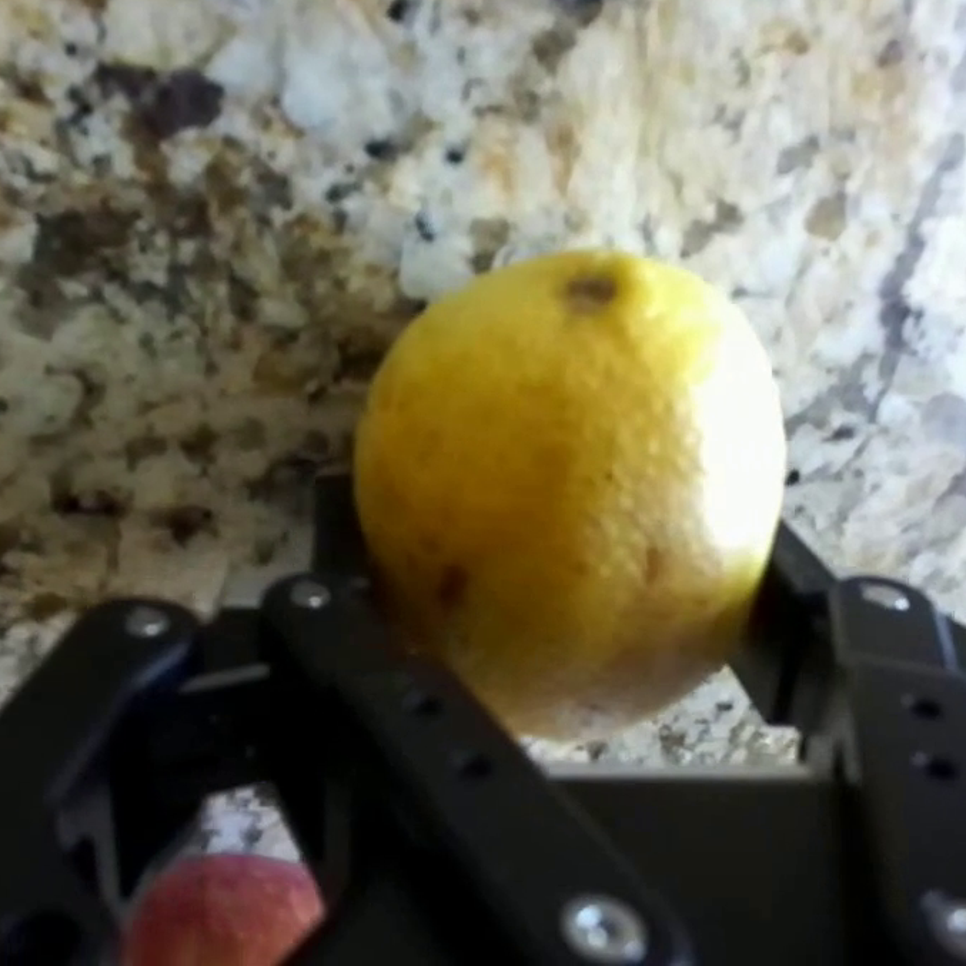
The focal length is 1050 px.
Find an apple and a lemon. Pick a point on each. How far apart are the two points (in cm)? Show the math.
Apple: at (227, 911), depth ~ 16.5 cm
Lemon: at (570, 464), depth ~ 12.4 cm
Gap in the image plane ~ 8.4 cm
Depth gap = 16.5 - 12.4 = 4.1 cm
Total distance = sqrt(gap in the image plane**2 + depth gap**2) = sqrt(8.4**2 + 4.1**2) = 9.3 cm
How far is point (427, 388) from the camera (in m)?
0.134
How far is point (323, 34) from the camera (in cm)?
14.4
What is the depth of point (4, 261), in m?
0.147
